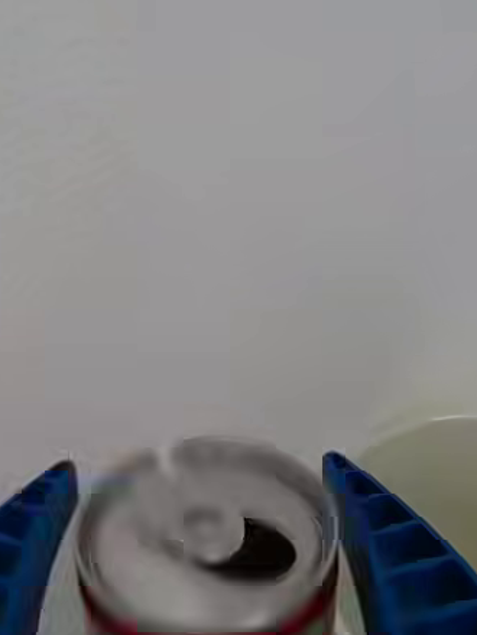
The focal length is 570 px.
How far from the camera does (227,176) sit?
246 millimetres

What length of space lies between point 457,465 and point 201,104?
284 millimetres

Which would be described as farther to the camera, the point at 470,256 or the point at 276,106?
the point at 470,256

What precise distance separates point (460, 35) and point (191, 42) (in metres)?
0.160

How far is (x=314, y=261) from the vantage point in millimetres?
281

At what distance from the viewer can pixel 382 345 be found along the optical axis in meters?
0.333

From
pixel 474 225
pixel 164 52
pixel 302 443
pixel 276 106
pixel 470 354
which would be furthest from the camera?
pixel 470 354

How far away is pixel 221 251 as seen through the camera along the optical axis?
254 mm

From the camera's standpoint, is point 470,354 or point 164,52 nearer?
point 164,52

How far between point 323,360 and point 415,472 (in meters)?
0.125

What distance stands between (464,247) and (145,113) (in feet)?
0.722

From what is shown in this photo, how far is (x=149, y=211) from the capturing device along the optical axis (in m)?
0.232

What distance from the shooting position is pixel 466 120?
1.050 ft

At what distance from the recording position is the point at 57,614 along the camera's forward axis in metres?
0.232

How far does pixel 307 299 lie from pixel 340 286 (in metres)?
0.022

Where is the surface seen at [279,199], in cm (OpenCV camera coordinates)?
(1.9, -5.4, 26.1)

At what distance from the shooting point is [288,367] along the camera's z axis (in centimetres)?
28.8

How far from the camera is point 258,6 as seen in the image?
237mm

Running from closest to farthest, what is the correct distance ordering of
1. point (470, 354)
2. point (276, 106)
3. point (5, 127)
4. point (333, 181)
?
point (5, 127) < point (276, 106) < point (333, 181) < point (470, 354)

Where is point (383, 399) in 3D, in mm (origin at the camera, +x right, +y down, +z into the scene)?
(88, 49, 350)

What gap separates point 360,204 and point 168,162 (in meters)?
0.107

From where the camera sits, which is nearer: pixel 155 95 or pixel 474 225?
pixel 155 95

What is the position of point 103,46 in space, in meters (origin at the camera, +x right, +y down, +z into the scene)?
(-0.051, -0.102, 0.209)
